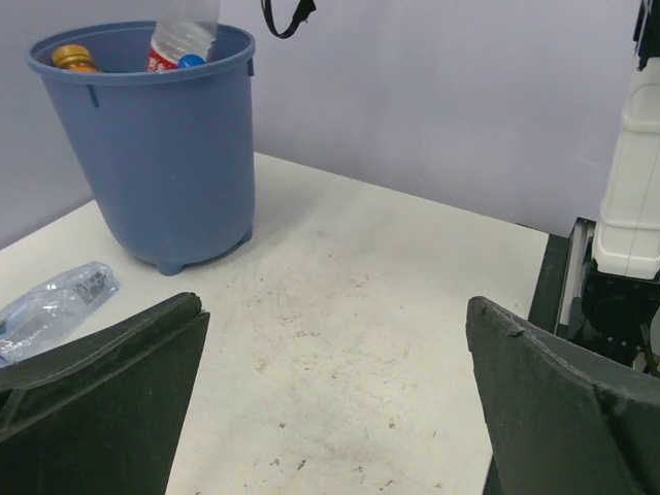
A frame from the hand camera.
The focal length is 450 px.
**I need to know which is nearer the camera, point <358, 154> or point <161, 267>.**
point <161, 267>

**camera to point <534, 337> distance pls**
9.9 cm

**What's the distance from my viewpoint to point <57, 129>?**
67.7 cm

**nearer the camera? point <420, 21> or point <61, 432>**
point <61, 432>

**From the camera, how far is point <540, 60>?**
63.2 cm

